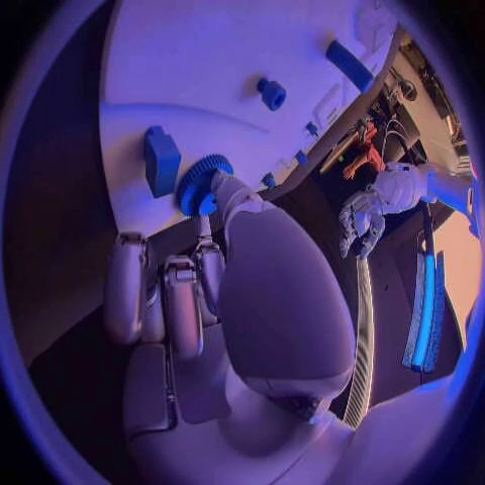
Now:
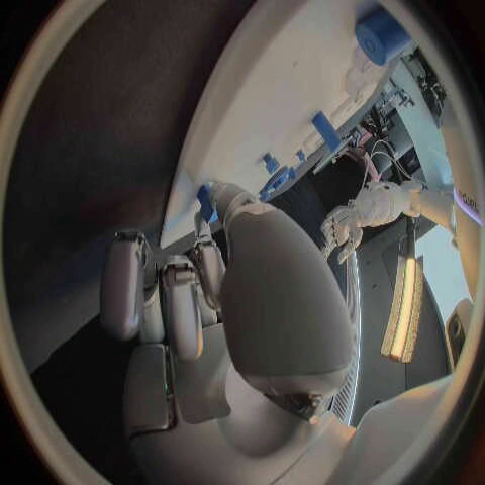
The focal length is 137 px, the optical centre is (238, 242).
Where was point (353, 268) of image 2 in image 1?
[364, 269]
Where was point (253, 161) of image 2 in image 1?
[244, 90]
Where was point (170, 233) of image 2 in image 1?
[131, 226]
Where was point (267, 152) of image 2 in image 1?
[267, 81]
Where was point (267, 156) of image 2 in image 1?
[267, 84]
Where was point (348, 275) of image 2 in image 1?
[358, 277]
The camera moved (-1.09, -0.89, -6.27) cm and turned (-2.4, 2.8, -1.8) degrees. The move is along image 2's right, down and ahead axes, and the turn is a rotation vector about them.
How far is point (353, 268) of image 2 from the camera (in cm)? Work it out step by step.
In image 1: (364, 269)
Lens distortion: too large to triangulate
Estimated depth ≈ 202.9 cm
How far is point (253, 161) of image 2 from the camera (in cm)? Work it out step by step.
In image 1: (244, 90)
Lens distortion: too large to triangulate
Estimated depth ≈ 11.8 cm
